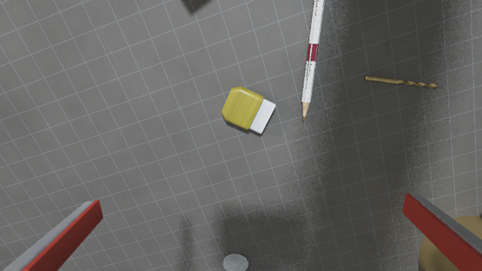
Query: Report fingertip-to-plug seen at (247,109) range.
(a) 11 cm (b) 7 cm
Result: a
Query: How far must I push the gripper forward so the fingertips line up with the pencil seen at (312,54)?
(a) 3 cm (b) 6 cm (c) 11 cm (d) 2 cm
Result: c
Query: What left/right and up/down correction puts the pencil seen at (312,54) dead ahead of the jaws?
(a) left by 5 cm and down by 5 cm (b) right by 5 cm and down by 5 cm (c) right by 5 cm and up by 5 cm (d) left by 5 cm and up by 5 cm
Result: c
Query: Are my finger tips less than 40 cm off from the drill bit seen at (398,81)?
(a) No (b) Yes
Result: b
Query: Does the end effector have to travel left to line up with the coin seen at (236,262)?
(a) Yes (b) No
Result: a
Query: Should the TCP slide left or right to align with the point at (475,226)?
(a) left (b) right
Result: b
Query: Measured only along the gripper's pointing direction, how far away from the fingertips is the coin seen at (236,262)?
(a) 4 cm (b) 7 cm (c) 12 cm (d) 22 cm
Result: c
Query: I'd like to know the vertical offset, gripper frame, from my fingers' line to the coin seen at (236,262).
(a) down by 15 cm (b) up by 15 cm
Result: a
